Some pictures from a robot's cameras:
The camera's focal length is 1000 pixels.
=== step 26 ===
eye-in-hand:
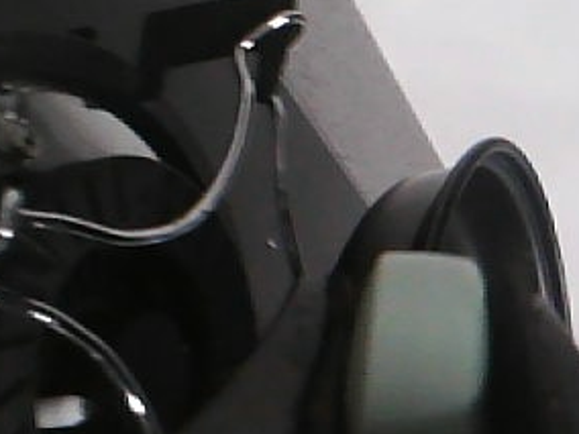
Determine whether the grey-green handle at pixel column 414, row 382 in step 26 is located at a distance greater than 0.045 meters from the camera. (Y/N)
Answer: Y
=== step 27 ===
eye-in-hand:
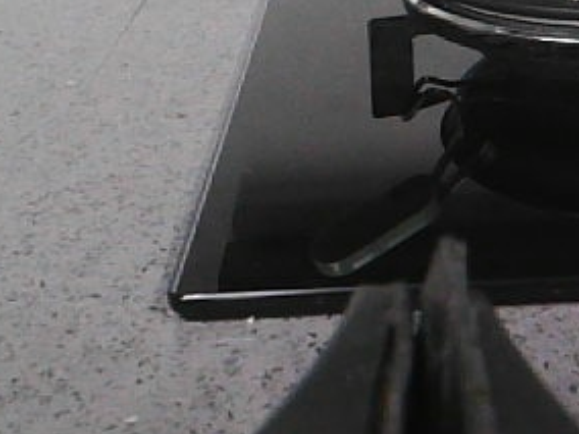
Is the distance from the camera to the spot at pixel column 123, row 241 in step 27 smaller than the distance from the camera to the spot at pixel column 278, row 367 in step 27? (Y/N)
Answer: N
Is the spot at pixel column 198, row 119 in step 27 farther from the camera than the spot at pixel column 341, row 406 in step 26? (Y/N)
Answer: Y
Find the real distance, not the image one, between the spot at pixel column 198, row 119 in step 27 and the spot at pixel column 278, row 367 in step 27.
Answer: 0.144 meters
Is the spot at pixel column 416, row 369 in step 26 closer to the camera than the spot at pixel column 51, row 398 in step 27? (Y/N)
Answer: Y
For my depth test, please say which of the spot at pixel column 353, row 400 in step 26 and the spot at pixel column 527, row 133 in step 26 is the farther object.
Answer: The spot at pixel column 527, row 133 in step 26
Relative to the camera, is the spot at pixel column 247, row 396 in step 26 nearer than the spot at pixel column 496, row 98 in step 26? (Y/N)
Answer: Y
